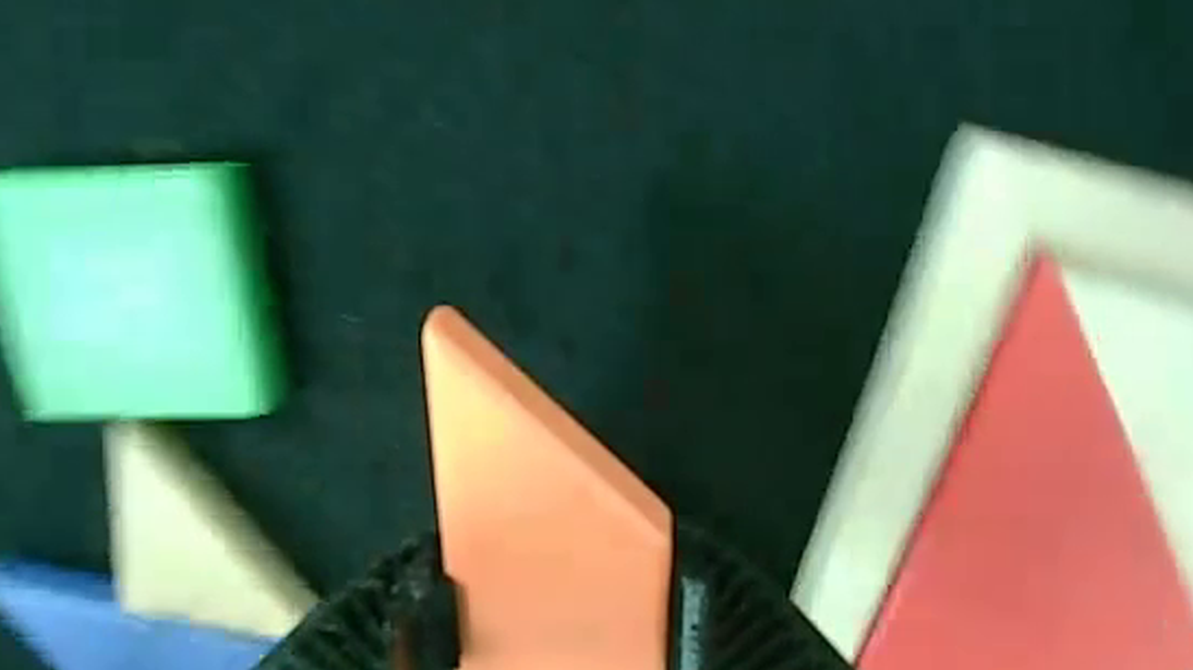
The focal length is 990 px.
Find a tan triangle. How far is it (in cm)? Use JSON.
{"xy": [186, 546], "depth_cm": 16.6}
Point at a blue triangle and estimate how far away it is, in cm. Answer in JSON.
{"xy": [97, 644], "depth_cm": 17.5}
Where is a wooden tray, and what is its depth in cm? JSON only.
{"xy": [906, 393], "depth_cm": 14.4}
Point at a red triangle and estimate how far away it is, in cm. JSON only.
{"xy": [1045, 509], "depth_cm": 15.1}
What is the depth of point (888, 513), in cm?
15.2
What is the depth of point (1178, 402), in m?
0.144
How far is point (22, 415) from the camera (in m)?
0.164
